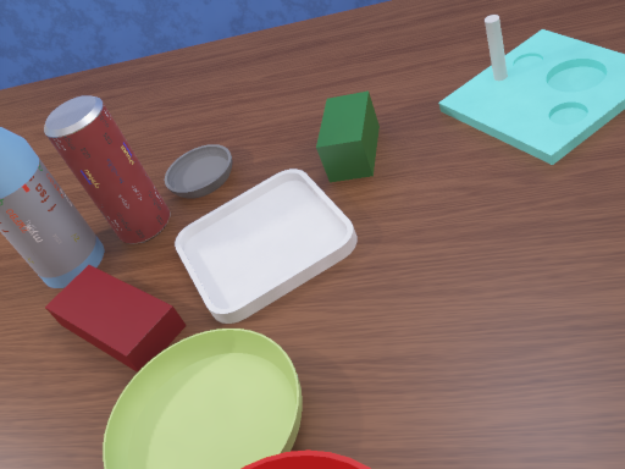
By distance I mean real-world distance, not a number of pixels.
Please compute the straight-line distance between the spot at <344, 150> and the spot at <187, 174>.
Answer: 18 cm.
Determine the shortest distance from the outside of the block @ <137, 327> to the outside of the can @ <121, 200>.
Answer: 4 cm.
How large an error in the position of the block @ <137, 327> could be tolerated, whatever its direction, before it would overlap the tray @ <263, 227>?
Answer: 2 cm.
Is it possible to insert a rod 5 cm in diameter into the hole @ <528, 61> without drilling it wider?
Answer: No.
